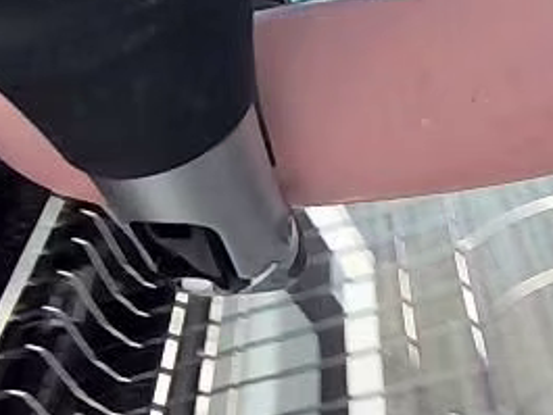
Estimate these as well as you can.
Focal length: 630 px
delta depth pixel (x=184, y=249) vs pixel (x=167, y=19)? 4.3 centimeters
Does pixel (x=286, y=107) or pixel (x=203, y=9) sit farther from the camera? pixel (x=286, y=107)
Let me check the distance from pixel (x=203, y=9) to pixel (x=222, y=172). 2.8 centimeters
I'm trying to figure out if pixel (x=222, y=172) or pixel (x=274, y=253) is closer to the camera. Which? pixel (x=222, y=172)
How far does pixel (x=320, y=124) lie from the point of view of this shot? 10.5 centimeters
What's the spatial distance between pixel (x=184, y=249) and pixel (x=167, y=19)? 5.0 centimeters
